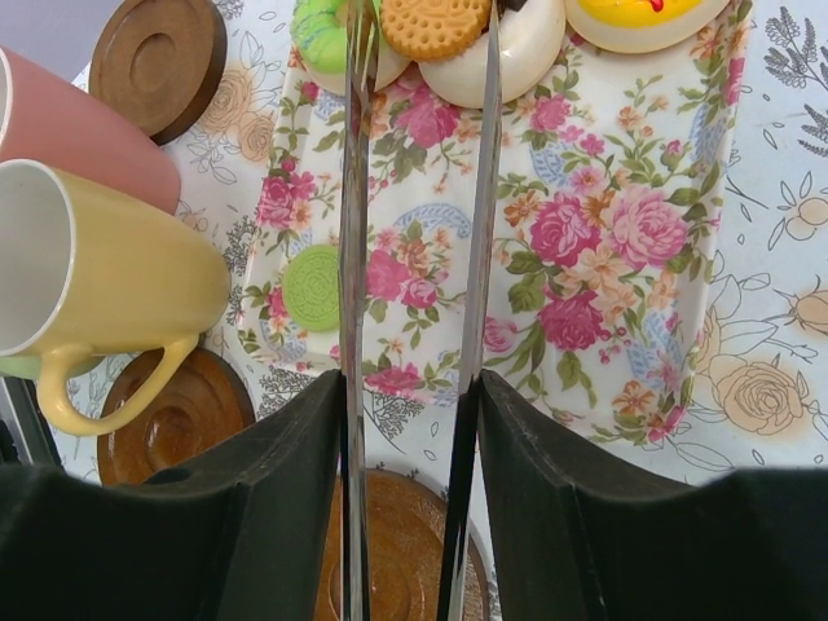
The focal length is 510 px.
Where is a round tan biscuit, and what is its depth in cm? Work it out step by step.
Location: (423, 29)
Edge pixels: (383, 31), (481, 31)
Size in pixels = 481 - 383 = 98 px
True size ≈ 4.2 cm
Depth = focal length * true size / size in pixels = 510 * 4.2 / 98 = 21.9 cm
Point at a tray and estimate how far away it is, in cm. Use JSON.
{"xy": [616, 145], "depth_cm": 21.8}
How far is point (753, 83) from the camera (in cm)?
20.3
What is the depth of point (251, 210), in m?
0.292
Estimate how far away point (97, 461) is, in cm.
31.5
